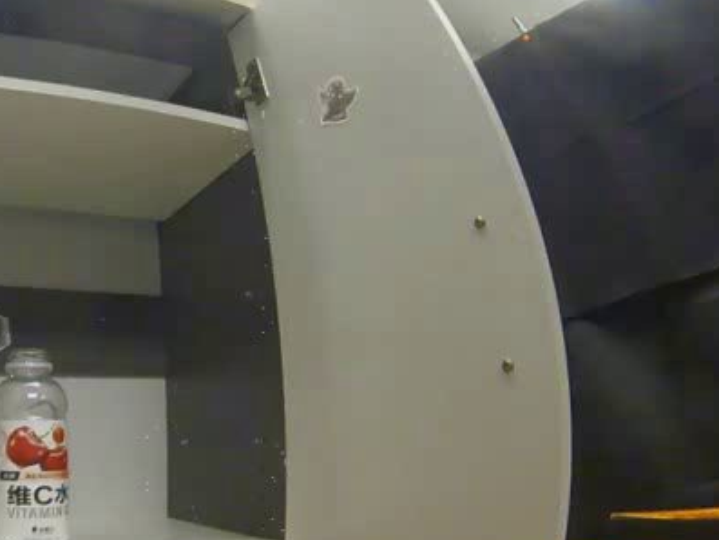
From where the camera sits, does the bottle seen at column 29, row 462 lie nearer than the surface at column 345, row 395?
yes
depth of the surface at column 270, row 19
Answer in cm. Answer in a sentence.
Looking through the camera, the surface at column 270, row 19 is about 53.3 centimeters away.
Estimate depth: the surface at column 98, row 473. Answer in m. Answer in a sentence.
The surface at column 98, row 473 is at a depth of 0.554 meters.
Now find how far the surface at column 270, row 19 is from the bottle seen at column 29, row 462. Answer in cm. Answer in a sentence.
As the crow flies, the bottle seen at column 29, row 462 to the surface at column 270, row 19 is 49.9 centimeters.
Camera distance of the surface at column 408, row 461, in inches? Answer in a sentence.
The distance between the lens and the surface at column 408, row 461 is 14.5 inches.
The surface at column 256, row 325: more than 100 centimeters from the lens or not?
no
